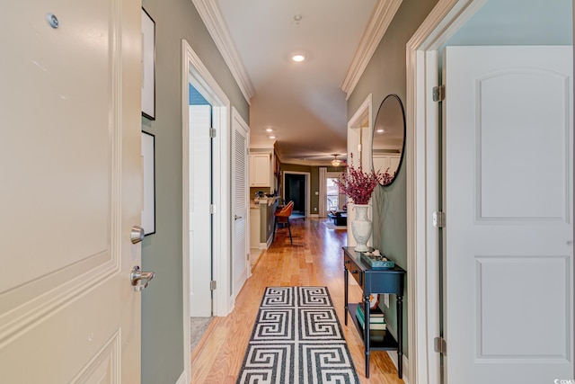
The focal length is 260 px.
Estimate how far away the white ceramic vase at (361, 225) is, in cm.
200.8
